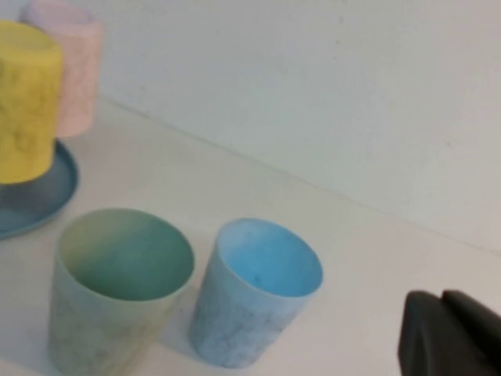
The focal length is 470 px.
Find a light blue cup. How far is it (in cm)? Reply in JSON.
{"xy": [263, 274], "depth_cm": 36.7}
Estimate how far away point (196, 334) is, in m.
0.341
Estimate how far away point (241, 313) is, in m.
0.306
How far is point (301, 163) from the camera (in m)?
0.633
